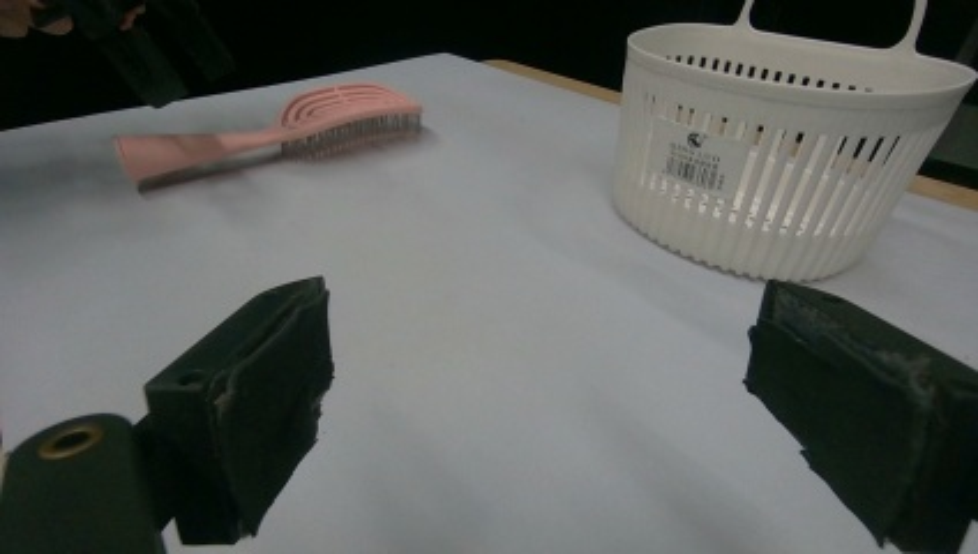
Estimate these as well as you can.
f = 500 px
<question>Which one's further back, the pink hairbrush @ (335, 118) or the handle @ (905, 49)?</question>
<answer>The pink hairbrush lies farther out.</answer>
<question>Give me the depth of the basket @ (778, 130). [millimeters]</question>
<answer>The basket @ (778, 130) sits about 219 mm away.</answer>
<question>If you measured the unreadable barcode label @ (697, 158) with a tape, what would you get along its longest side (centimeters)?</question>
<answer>4.7 cm end to end.</answer>
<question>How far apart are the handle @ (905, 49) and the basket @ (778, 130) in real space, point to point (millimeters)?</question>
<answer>My estimate is 110 mm.</answer>
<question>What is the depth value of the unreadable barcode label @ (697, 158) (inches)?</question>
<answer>Somewhere near 9.7 in.</answer>
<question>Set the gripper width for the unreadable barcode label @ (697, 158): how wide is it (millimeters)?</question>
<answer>Probably around 25 mm.</answer>
